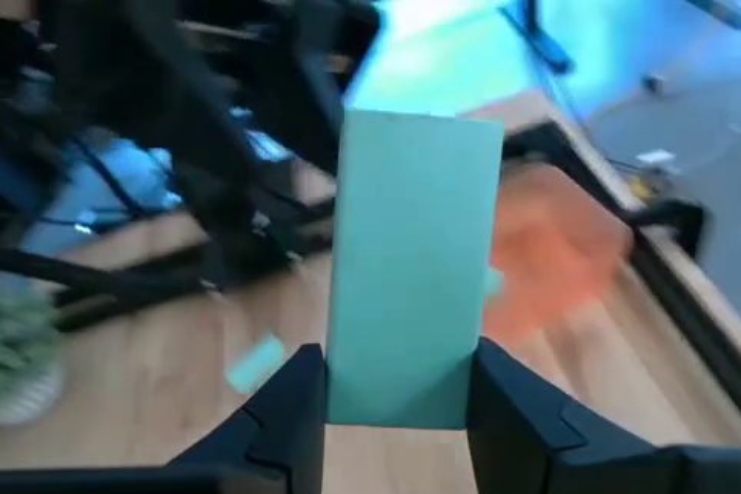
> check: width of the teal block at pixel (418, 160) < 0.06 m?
Yes.
